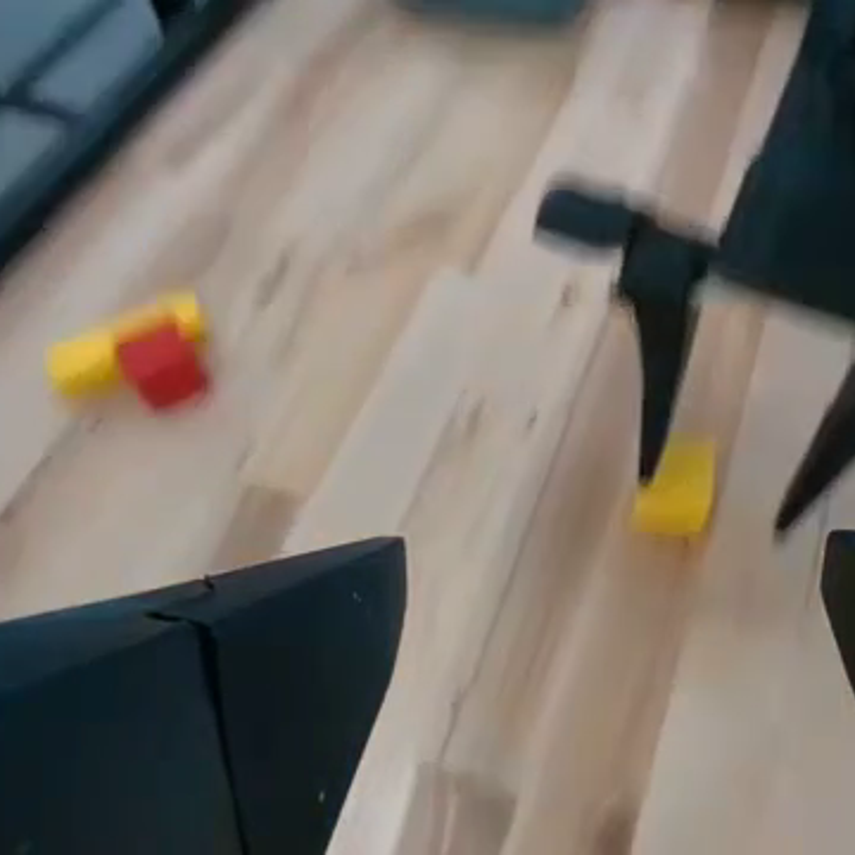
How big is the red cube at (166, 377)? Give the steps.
Physical size ~ 3.5 cm
Edge pixels: (146, 333), (178, 402)
Size in the image = sqrt((178 - 146)**2 + (402 - 333)**2) = 76 px
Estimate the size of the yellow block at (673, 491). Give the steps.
Physical size ~ 4.1 cm
Edge pixels: (673, 440), (673, 535)
Size in the image = 535 - 440 = 95 px
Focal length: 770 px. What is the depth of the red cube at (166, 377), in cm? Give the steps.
Depth = focal length * physical size / size in the image = 770 * 3.5 / 76 = 35.5 cm
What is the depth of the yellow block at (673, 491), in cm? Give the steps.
Depth = focal length * physical size / size in the image = 770 * 4.1 / 95 = 33.2 cm
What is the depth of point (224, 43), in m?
0.53
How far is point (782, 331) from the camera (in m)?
0.39
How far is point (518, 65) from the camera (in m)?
0.51
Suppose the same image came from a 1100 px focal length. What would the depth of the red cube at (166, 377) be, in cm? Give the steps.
Depth = focal length * physical size / size in the image = 1100 * 3.5 / 76 = 50.7 cm
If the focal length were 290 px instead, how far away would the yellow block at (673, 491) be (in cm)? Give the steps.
Depth = focal length * physical size / size in the image = 290 * 4.1 / 95 = 12.5 cm
